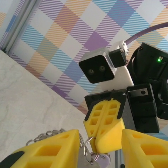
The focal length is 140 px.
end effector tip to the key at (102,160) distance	6.9 cm
